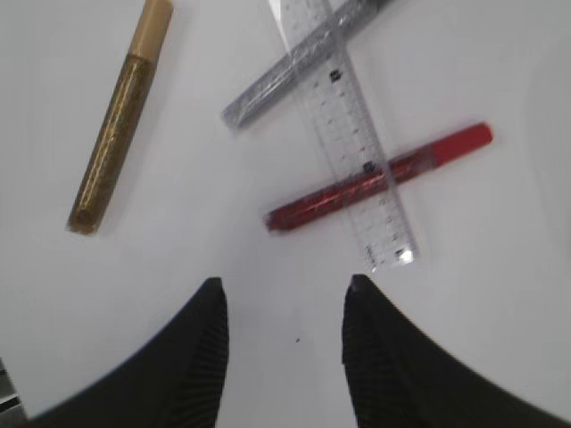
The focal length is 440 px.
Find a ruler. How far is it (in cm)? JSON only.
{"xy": [335, 107], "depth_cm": 23.0}
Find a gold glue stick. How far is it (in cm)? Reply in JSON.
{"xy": [139, 66], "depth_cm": 22.7}
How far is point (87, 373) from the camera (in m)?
0.254
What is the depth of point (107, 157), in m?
0.230
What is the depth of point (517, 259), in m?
0.255
